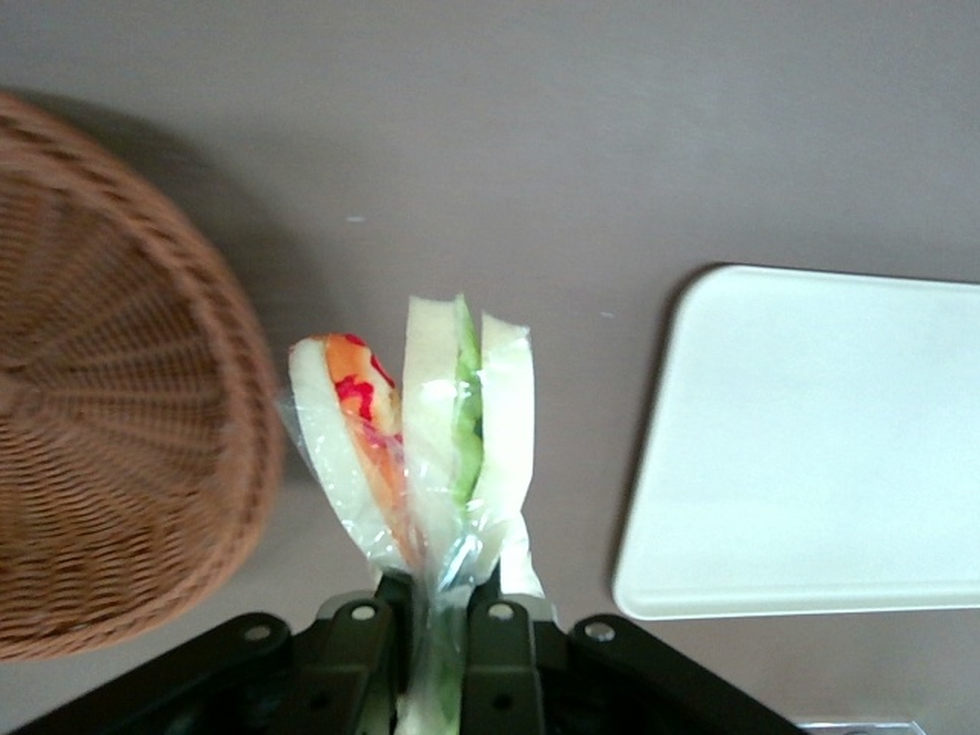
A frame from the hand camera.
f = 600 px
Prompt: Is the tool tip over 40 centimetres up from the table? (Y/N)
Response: N

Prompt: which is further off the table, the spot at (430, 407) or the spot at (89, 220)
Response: the spot at (430, 407)

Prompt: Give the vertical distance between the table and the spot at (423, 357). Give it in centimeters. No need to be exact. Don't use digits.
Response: eighteen centimetres

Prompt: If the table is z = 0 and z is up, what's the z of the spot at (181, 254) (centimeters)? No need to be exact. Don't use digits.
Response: six centimetres

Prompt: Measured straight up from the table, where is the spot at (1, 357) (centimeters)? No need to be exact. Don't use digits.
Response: two centimetres

